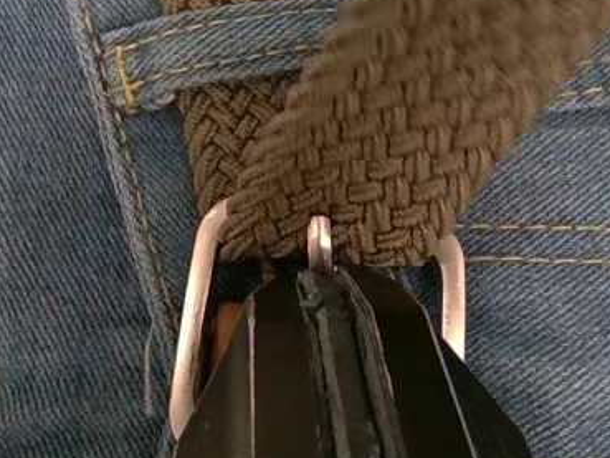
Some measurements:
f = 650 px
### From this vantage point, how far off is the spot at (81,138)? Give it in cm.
Seen from the camera, the spot at (81,138) lies at a depth of 10.3 cm.

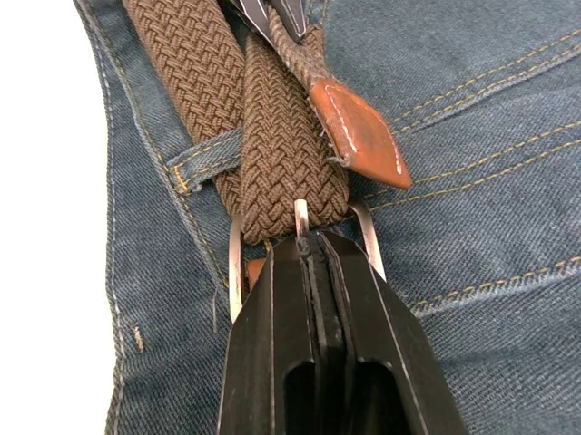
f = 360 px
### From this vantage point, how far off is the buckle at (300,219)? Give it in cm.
Seen from the camera, the buckle at (300,219) lies at a depth of 9.3 cm.

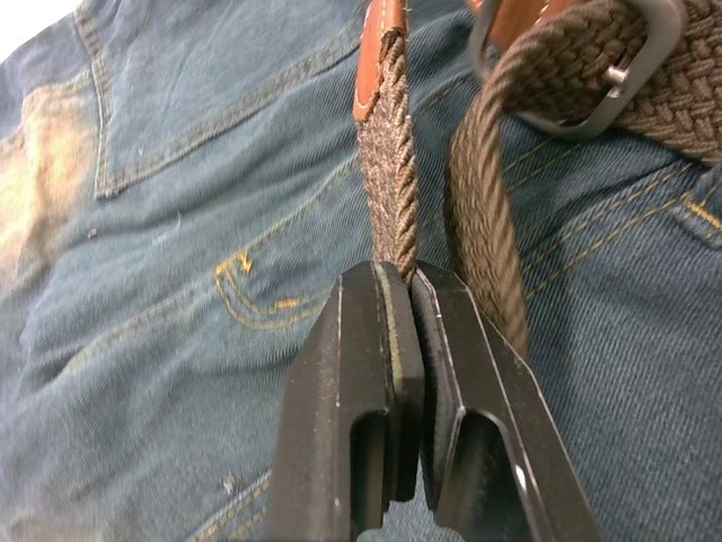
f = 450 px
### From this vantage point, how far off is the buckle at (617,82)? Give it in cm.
Seen from the camera, the buckle at (617,82) lies at a depth of 9.4 cm.

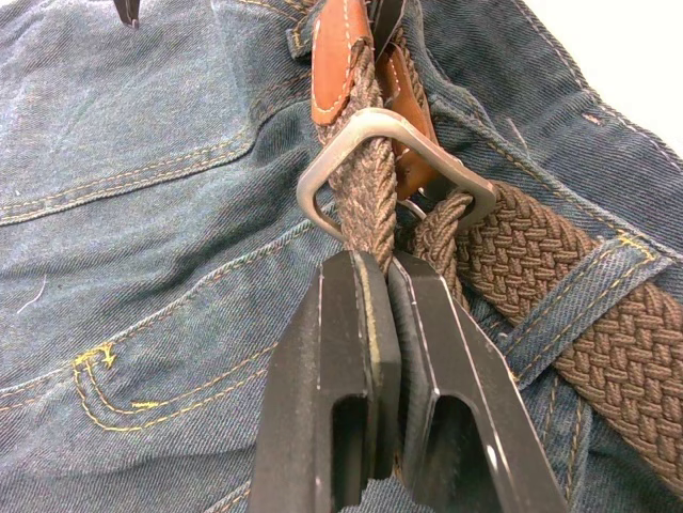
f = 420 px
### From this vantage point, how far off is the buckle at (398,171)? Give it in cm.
Seen from the camera, the buckle at (398,171) lies at a depth of 9.2 cm.

